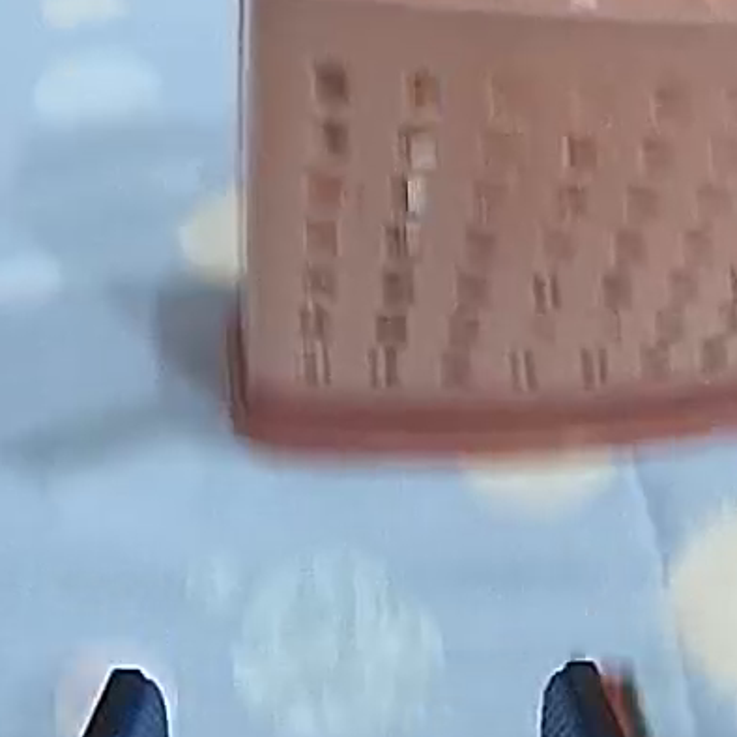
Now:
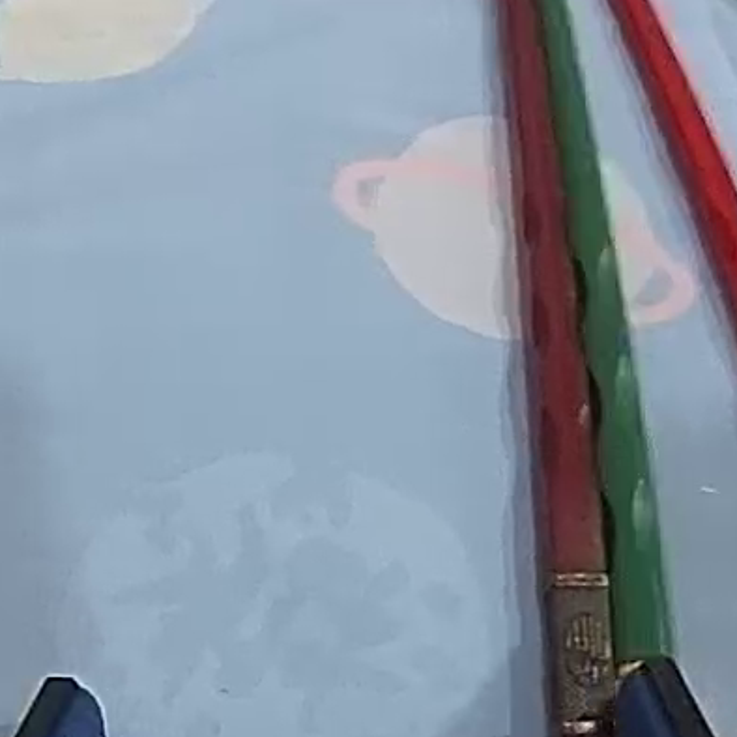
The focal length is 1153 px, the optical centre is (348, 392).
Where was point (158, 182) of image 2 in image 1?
out of view
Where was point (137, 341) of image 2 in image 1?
out of view
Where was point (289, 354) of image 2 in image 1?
out of view
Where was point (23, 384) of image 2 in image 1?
out of view
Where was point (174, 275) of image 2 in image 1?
out of view
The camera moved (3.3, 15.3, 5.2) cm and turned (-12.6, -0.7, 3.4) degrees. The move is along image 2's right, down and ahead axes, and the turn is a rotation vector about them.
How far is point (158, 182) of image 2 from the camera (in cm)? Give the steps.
Match in image 1: out of view, so can't triangulate
Depth: about 16.8 cm
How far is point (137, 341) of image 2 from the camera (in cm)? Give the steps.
Match in image 1: out of view, so can't triangulate
Depth: about 15.4 cm
